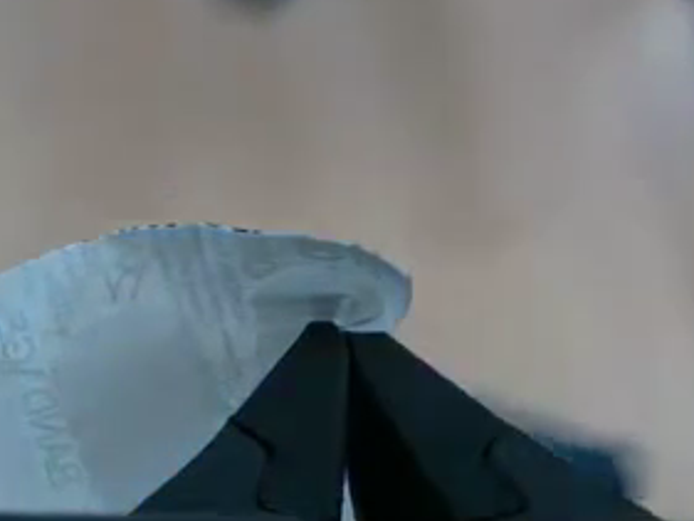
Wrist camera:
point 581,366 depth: 32 cm
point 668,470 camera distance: 32 cm
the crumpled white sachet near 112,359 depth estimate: 12 cm
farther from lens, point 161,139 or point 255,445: point 161,139
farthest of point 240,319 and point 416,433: point 240,319
